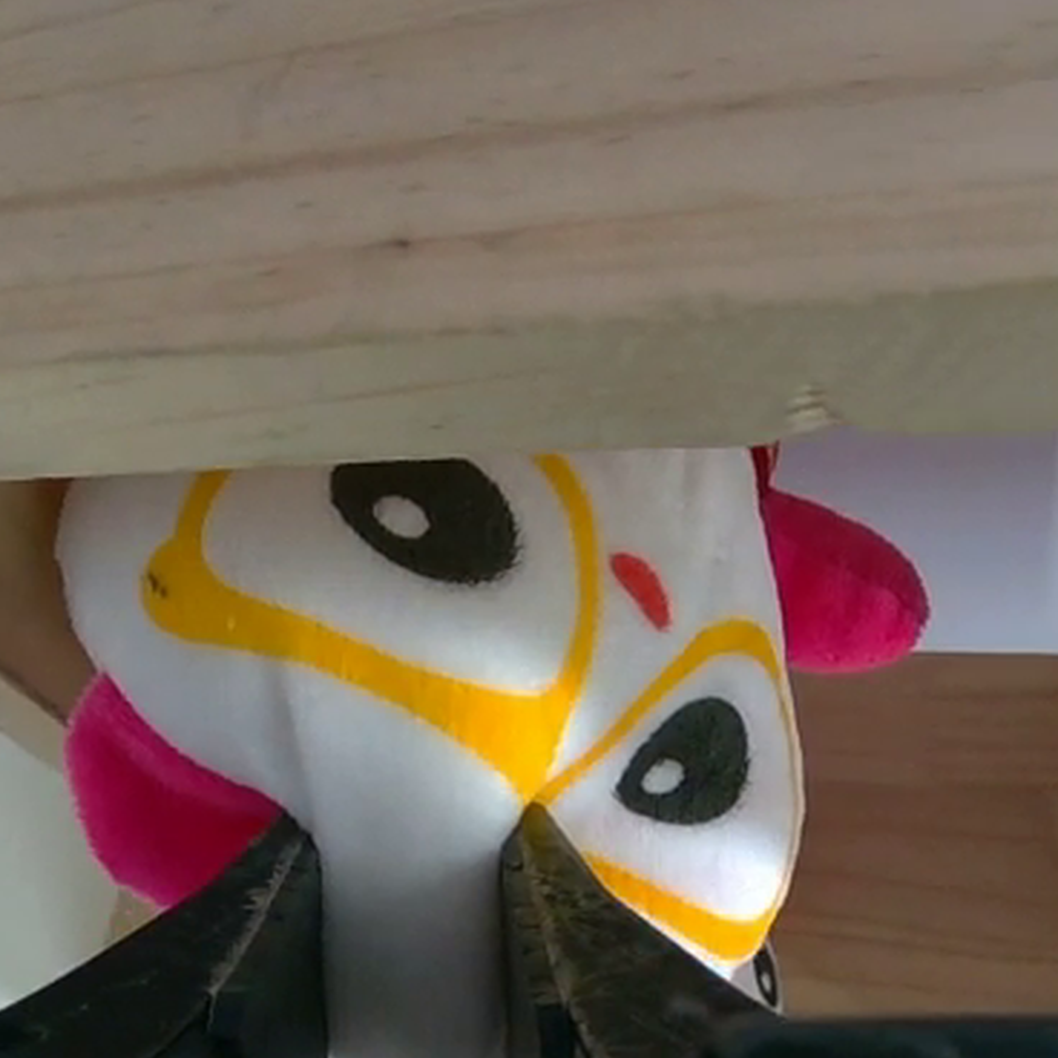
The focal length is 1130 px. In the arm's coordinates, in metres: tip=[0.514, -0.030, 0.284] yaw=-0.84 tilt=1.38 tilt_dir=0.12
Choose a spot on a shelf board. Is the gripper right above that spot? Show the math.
Shelf board: pixel (398, 222)
Going straight down, the gripper lands at: (418, 816)
Error right in the image ≈ -0.061 m
Error up in the image ≈ 0.050 m
Image right, in the arm's axes = (cos(yaw), sin(yaw)) = (cos(-0.84), sin(-0.84)) = (0.667, -0.745)
Image up, in the arm's axes = (-sin(yaw), cos(yaw)) = (0.745, 0.667)
Move = error right × image right + error up × image up = -0.061 × (0.667, -0.745) + 0.050 × (0.745, 0.667) = (-0.003, 0.079) m
New position = tip + move = (0.514, -0.030) + (-0.003, 0.079) = (0.511, 0.049) m
Distance to move = √((-0.003)² + 0.079²) = 0.079 m
Lined up (within 0.02 m)? 0.079 ≥ 0.02, so no
